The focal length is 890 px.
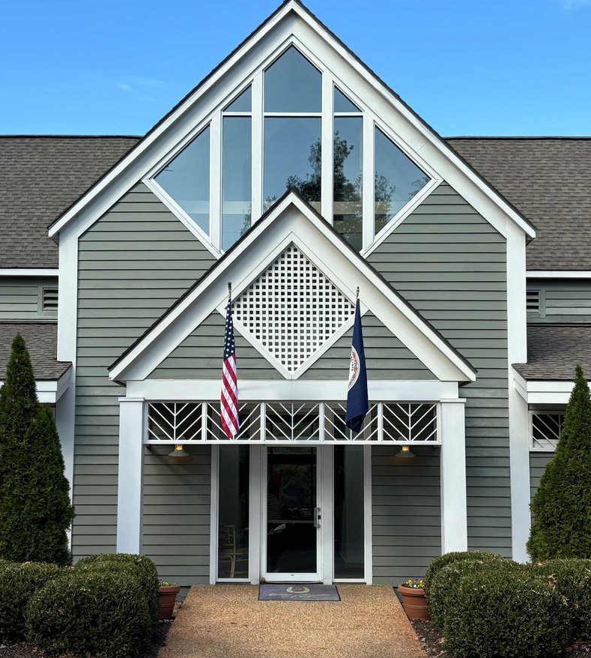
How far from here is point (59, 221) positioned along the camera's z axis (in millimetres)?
12851

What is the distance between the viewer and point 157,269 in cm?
1307

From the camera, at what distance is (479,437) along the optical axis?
1284cm

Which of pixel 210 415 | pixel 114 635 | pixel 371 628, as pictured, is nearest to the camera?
pixel 114 635

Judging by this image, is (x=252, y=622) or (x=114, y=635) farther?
(x=252, y=622)

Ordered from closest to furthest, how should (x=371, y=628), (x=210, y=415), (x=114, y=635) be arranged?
(x=114, y=635) < (x=371, y=628) < (x=210, y=415)

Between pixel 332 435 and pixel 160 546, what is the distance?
307 centimetres

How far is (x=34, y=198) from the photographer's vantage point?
15807mm

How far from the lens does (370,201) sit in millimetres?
13050

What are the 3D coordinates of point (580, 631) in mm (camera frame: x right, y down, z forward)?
(2896, 3075, 9059)

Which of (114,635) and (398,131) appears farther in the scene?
(398,131)

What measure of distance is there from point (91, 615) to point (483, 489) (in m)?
6.23

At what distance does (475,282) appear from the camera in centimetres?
1306

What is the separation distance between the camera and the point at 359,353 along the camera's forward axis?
10.9m

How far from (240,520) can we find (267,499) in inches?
19.4

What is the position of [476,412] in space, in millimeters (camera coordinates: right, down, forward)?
(2618, 1211, 12890)

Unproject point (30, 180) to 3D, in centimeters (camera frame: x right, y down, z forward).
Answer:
(-487, -272, 1630)

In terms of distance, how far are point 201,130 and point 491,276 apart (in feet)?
15.6

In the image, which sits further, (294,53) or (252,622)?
(294,53)

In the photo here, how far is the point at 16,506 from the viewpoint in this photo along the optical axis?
10359 millimetres

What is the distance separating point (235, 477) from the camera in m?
12.9

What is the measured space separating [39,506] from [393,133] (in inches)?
281

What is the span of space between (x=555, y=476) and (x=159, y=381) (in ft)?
16.6
